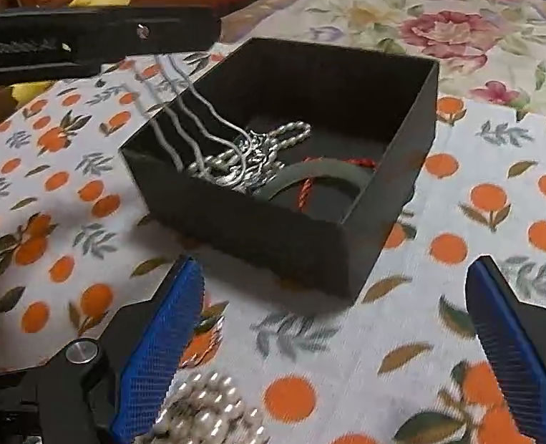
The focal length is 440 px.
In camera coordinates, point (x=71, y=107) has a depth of 38.3 cm.
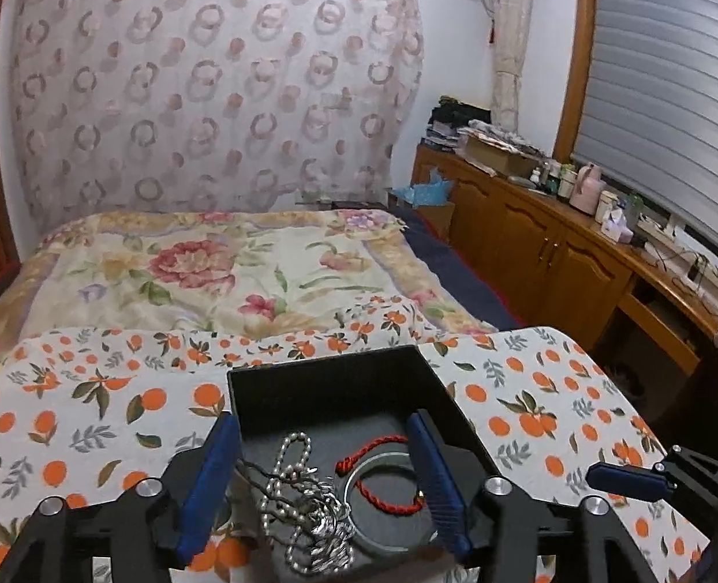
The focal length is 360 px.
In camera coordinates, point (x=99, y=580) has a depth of 10.4 cm.
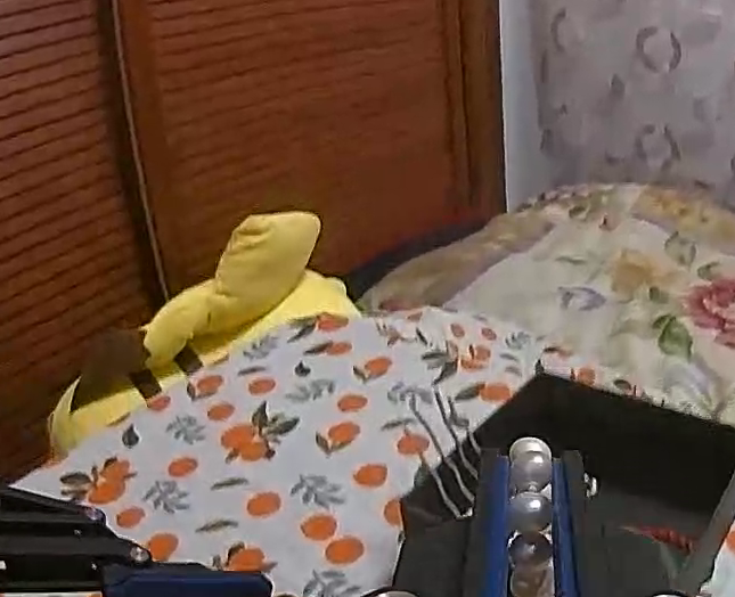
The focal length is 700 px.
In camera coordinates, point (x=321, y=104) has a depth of 115.3 cm.
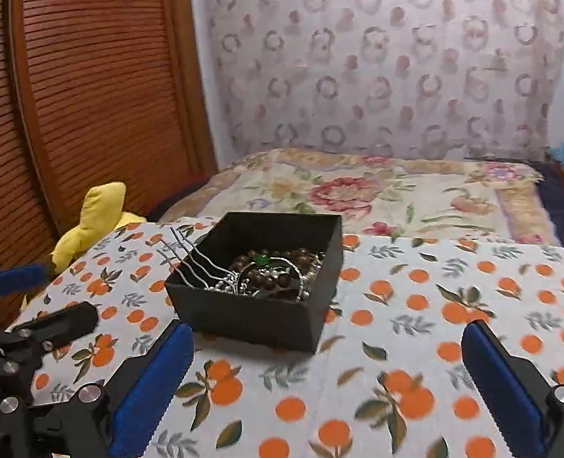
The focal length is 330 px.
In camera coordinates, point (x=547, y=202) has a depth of 86.1 cm.
